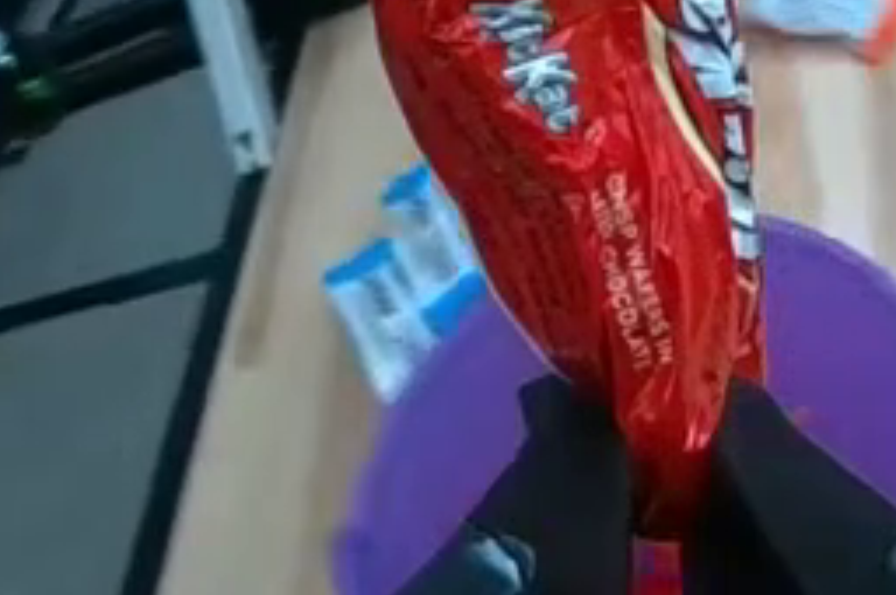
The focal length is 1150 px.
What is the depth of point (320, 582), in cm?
41.0
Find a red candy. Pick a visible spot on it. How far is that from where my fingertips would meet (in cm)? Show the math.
Where the fingertips would meet: at (678, 441), depth ~ 10.9 cm
Red candy: at (568, 8), depth ~ 10.1 cm
Forward = object depth - fingertip depth = 10.1 - 10.9 = -0.8 cm
Right of the fingertips ~ -1.0 cm
Down from the fingertips ~ -4.0 cm
Distance = sqrt(forward**2 + right**2 + down**2) = sqrt((-0.8)**2 + (-1.0)**2 + (-4.0)**2) = 4.2 cm
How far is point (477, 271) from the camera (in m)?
0.45
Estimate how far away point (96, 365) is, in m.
1.99
